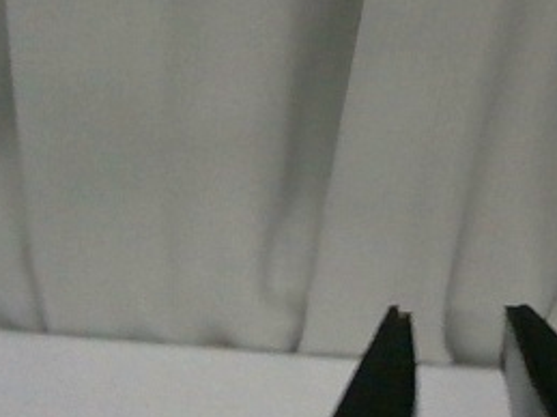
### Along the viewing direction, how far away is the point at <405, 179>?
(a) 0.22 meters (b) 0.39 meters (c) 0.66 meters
b

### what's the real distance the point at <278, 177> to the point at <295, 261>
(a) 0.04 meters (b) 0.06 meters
b

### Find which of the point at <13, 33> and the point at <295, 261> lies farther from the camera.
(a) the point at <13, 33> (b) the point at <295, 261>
b

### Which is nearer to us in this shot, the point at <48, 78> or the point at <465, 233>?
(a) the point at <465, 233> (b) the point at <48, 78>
b

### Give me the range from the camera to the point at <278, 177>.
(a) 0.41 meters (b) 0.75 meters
a

